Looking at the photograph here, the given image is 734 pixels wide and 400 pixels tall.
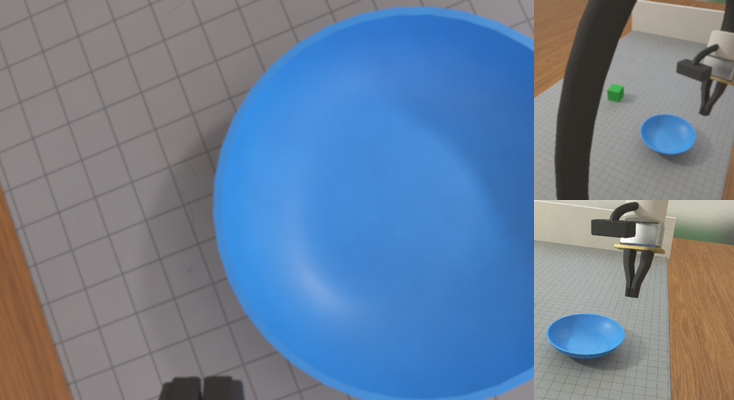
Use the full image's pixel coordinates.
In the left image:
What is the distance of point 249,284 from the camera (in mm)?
183

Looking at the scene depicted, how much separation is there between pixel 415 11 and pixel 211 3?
3.51 inches

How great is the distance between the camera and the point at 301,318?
0.189 m

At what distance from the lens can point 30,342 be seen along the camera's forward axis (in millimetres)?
926

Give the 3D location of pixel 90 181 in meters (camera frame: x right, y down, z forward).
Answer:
(-0.078, -0.008, 0.217)

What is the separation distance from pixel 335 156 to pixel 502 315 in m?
0.087

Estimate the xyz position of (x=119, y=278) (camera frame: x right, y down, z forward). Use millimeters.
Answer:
(-64, 34, 214)

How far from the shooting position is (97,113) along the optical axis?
21.9 cm

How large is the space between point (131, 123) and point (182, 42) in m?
0.042

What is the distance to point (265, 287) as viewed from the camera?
0.188 meters

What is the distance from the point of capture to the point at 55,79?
0.221 meters

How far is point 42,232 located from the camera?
21.8 centimetres

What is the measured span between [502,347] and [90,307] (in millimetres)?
164

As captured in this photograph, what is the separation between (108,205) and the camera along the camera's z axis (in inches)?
8.50
